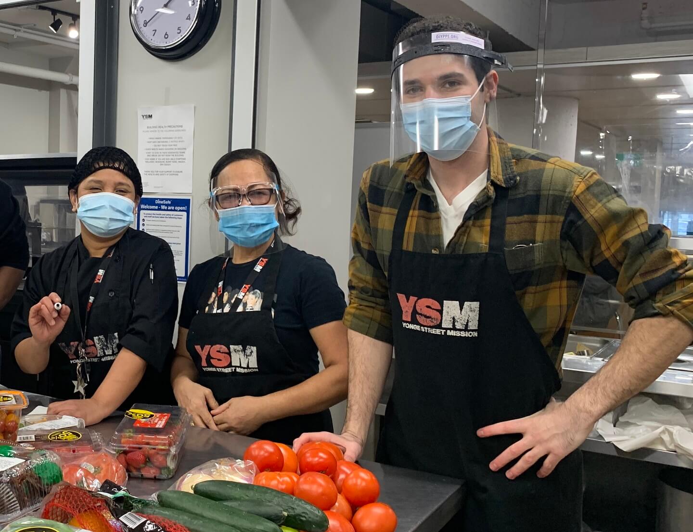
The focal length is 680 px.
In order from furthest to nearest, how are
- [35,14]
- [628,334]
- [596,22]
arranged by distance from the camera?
1. [596,22]
2. [35,14]
3. [628,334]

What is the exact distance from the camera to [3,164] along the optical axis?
327 centimetres

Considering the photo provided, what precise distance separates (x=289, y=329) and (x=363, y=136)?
233 centimetres

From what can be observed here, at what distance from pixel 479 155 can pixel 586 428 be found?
64cm

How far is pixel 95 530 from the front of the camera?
3.11 feet

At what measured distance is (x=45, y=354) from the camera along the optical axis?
1.98 m

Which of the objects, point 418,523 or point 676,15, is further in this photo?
point 676,15

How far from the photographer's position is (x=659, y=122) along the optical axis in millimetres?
3744

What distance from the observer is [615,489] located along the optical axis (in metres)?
3.08

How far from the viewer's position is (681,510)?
2.59 metres

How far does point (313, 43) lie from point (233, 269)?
102 cm

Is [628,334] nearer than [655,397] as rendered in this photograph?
Yes

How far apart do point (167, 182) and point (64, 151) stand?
0.87 metres

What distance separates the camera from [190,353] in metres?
2.04

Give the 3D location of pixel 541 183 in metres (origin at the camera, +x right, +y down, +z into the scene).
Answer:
(0.42, -0.18, 1.48)

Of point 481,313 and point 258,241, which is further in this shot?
point 258,241

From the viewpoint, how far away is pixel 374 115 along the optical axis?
466 cm

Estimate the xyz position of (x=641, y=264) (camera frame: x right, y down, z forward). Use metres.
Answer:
(0.59, 0.00, 1.37)

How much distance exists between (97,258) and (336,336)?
2.56 ft

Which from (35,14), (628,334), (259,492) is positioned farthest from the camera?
(35,14)

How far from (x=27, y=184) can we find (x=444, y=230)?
245 centimetres

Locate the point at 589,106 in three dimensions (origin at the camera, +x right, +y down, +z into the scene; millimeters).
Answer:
(1398, -917, 3918)

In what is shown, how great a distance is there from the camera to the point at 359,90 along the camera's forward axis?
15.4 ft
